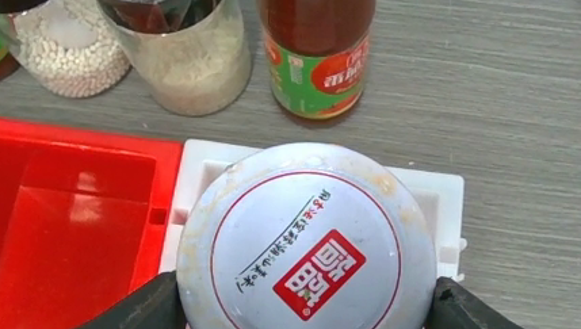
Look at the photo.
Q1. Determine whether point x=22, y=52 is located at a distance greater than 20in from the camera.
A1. no

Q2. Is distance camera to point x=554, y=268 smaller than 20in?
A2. yes

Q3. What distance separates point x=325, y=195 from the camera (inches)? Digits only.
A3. 5.4

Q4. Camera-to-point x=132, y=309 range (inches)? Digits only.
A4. 4.6

